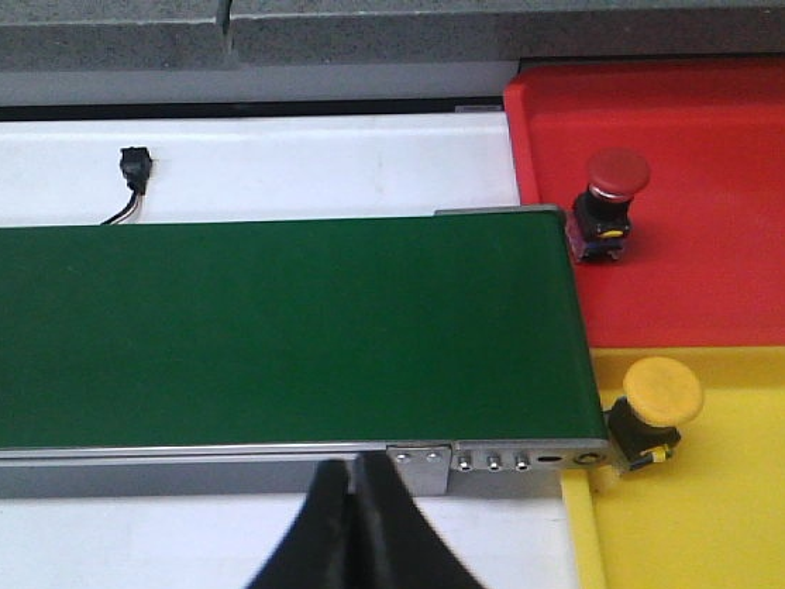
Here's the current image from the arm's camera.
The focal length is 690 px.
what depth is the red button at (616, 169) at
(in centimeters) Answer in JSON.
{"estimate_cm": 42.6}
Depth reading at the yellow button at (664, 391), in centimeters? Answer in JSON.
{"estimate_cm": 34.5}
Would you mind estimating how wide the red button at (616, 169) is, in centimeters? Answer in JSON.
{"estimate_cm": 3.5}
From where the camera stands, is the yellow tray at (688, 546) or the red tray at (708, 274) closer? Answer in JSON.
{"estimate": "yellow tray"}
